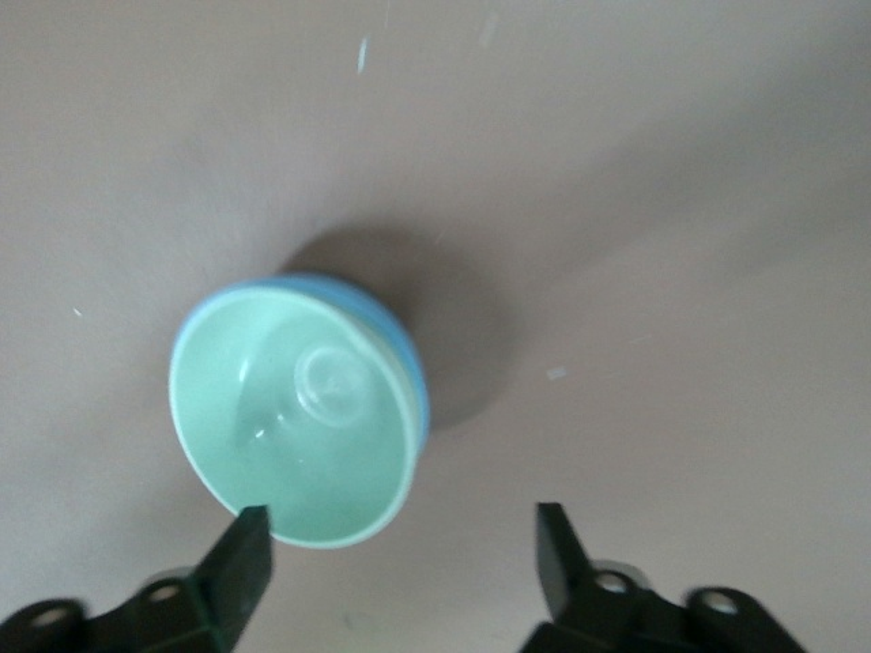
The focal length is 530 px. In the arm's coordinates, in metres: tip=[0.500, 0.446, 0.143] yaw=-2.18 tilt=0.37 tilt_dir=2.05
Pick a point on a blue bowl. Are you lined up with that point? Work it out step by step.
Blue bowl: pixel (410, 366)
Spot straight below the gripper: (462, 326)
Offset right in the image ≈ -0.020 m
Offset up in the image ≈ -0.003 m
Image right, in the arm's axes = (cos(yaw), sin(yaw)) = (cos(-2.18), sin(-2.18)) = (-0.572, -0.820)
Image up, in the arm's axes = (-sin(yaw), cos(yaw)) = (0.820, -0.572)
Move = offset right * image right + offset up * image up = -0.020 * (-0.572, -0.820) + (-0.003) * (0.820, -0.572) = (0.009, 0.018) m
Target = tip + move = (0.500, 0.446) + (0.009, 0.018) = (0.509, 0.464) m
Length of the move = sqrt(0.009^2 + 0.018^2) = 0.02012 m
Lined up (within 0.02 m)? 0.02012 >= 0.02, so no
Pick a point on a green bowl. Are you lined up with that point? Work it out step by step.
Green bowl: pixel (293, 423)
Spot straight below the gripper: (462, 326)
Offset right in the image ≈ -0.084 m
Offset up in the image ≈ -0.042 m
Image right, in the arm's axes = (cos(yaw), sin(yaw)) = (cos(-2.18), sin(-2.18)) = (-0.572, -0.820)
Image up, in the arm's axes = (-sin(yaw), cos(yaw)) = (0.820, -0.572)
Move = offset right * image right + offset up * image up = -0.084 * (-0.572, -0.820) + (-0.042) * (0.820, -0.572) = (0.014, 0.093) m
Target = tip + move = (0.500, 0.446) + (0.014, 0.093) = (0.514, 0.539) m
Length of the move = sqrt(0.014^2 + 0.093^2) = 0.094 m
Lined up (within 0.02 m)? 0.094 >= 0.02, so no
